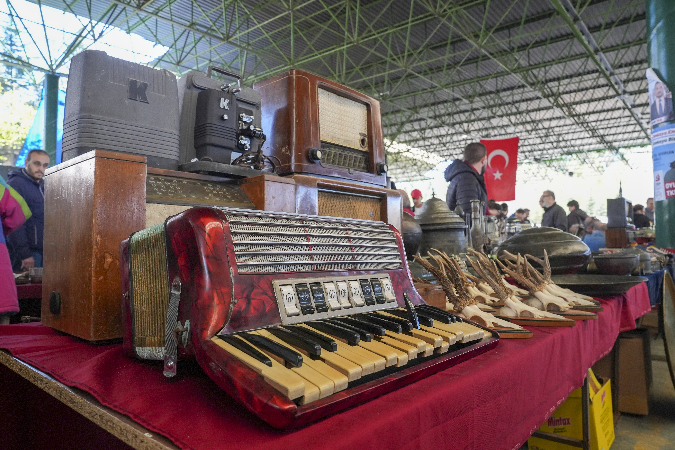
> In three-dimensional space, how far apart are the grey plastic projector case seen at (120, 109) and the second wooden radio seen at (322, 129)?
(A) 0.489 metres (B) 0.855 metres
(A)
